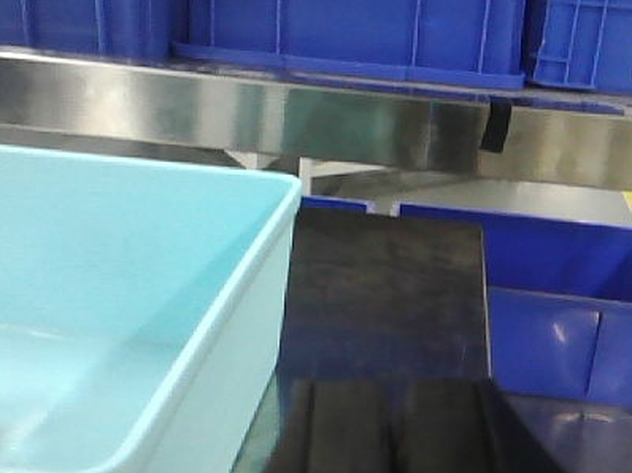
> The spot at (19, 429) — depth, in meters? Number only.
0.372
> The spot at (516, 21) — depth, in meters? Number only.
0.754
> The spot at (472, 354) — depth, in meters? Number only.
0.450
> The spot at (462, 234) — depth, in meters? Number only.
0.619
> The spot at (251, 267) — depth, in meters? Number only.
0.310
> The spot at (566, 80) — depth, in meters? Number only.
0.761
